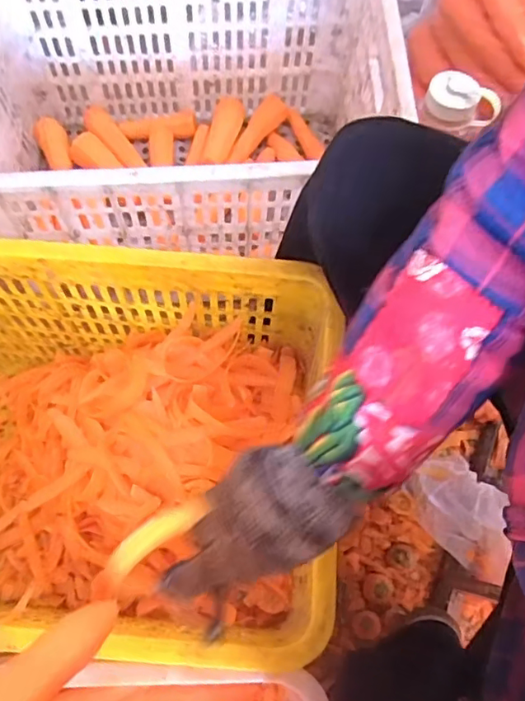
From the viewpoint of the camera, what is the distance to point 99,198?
65.0 centimetres

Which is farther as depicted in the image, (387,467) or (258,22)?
(258,22)

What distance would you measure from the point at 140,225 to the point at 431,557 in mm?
562

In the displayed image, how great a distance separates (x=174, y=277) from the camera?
552 mm

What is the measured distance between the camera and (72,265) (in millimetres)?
541

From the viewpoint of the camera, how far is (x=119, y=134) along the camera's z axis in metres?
0.93

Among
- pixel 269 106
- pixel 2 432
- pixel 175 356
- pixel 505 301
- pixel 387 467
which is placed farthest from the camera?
pixel 269 106

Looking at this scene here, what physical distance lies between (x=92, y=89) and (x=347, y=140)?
63.9 cm

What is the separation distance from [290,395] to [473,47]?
1.855ft

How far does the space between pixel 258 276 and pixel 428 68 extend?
0.56 metres

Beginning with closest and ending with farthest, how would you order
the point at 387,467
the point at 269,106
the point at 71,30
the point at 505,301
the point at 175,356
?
1. the point at 505,301
2. the point at 387,467
3. the point at 175,356
4. the point at 71,30
5. the point at 269,106

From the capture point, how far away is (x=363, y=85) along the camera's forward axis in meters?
0.83

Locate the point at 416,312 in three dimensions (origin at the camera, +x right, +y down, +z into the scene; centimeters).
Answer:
(8.3, -1.9, 30.8)

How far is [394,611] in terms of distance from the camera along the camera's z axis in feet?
2.21

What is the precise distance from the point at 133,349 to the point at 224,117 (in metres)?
0.47

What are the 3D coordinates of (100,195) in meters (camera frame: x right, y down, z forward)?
(-0.180, -0.166, 0.638)

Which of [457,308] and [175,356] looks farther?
[175,356]

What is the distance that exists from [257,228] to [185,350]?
0.655 ft

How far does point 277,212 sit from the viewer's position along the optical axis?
2.283 feet

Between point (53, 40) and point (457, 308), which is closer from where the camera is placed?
point (457, 308)

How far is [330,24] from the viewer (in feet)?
2.83

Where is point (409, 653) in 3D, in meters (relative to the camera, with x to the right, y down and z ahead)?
(0.153, 0.315, 0.535)

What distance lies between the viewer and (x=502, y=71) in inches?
32.70
